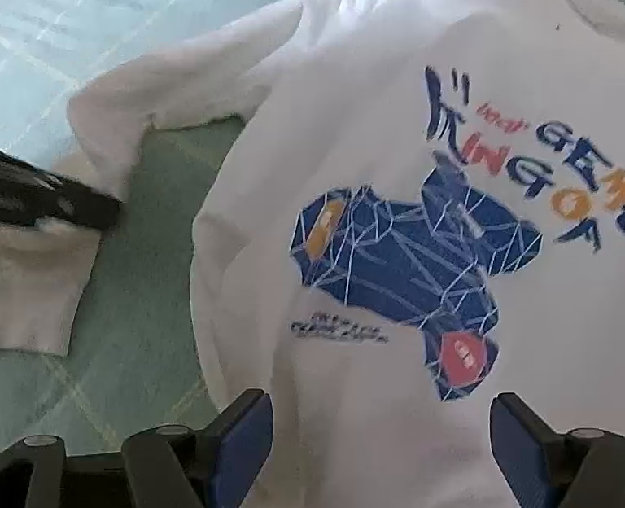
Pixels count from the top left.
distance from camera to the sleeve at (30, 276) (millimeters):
339
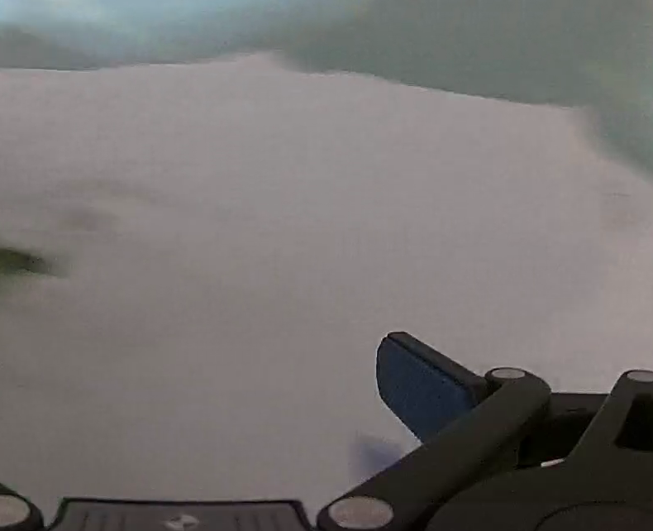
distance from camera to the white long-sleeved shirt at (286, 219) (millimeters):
231
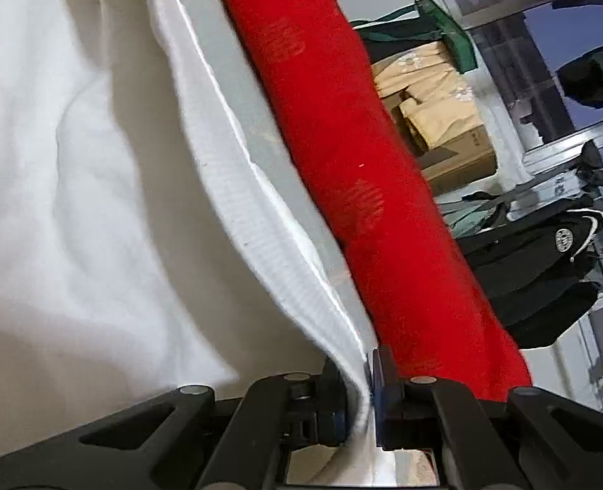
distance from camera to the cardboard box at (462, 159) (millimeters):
1566
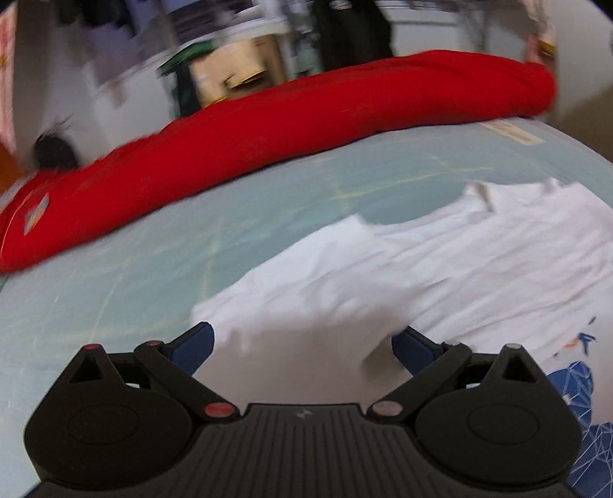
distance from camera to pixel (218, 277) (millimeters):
264
